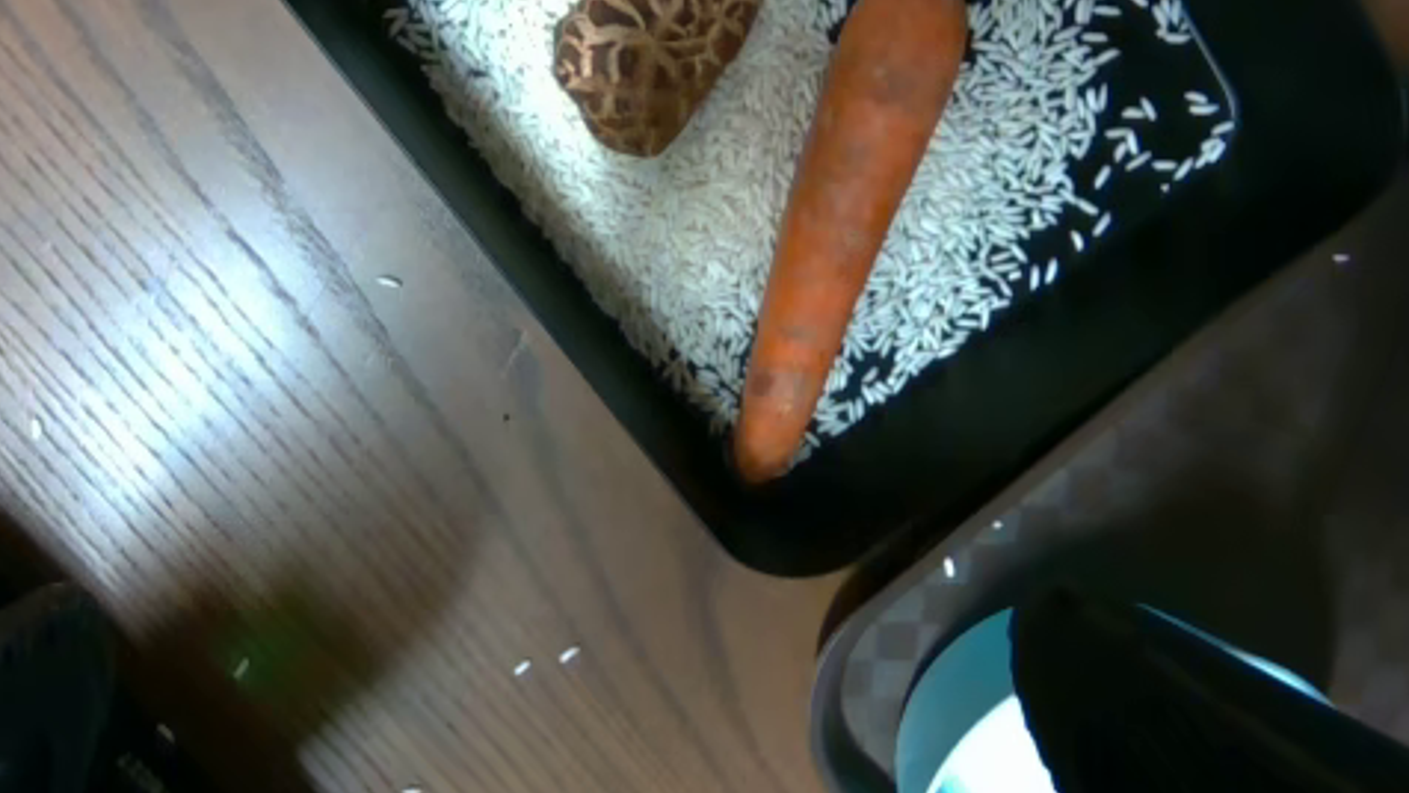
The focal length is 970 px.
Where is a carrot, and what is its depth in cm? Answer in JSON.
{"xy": [901, 39], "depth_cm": 22.1}
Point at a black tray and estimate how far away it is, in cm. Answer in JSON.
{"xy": [895, 480], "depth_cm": 26.2}
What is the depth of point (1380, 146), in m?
0.221
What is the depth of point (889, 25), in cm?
22.1
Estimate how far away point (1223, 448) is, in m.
0.274
